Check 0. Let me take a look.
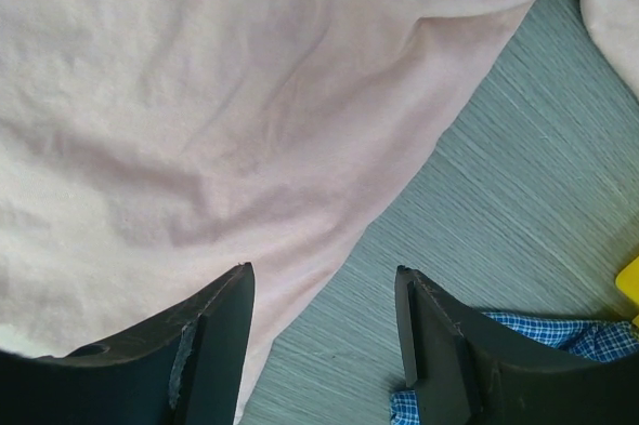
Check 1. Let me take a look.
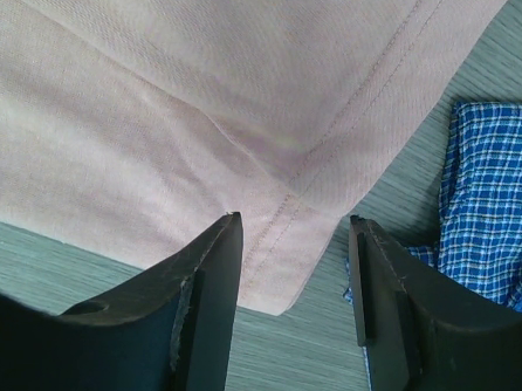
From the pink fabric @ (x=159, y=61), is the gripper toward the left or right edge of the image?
right
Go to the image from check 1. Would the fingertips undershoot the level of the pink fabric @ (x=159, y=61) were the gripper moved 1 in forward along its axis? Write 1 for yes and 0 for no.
1
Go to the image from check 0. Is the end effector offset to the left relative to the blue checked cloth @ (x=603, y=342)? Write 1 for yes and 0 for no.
1
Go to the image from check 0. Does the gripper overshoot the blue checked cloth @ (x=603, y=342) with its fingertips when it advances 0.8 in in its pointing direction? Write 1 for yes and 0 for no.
0
